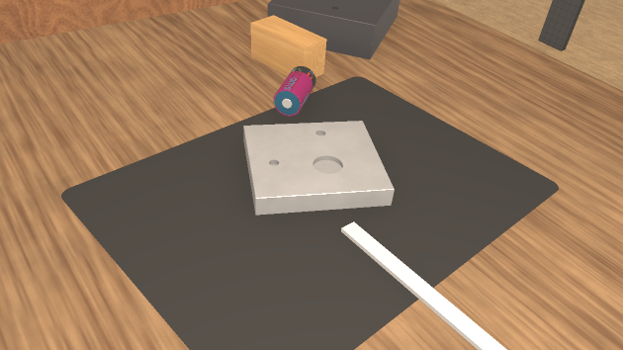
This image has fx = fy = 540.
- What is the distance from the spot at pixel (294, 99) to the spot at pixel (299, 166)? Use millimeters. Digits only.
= 119
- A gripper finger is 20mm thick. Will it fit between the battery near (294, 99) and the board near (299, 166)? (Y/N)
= Y
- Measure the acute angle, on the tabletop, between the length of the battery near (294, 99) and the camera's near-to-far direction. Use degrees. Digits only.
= 13
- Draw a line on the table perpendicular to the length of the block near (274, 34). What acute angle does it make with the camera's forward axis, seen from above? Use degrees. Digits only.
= 43
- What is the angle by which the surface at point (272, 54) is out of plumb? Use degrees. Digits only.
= 0
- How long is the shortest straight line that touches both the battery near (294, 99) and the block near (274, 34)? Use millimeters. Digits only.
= 19
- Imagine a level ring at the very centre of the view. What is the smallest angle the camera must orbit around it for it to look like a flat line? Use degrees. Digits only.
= 37
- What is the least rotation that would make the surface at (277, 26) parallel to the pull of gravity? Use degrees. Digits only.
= 90
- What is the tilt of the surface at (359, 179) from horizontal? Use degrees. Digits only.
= 0
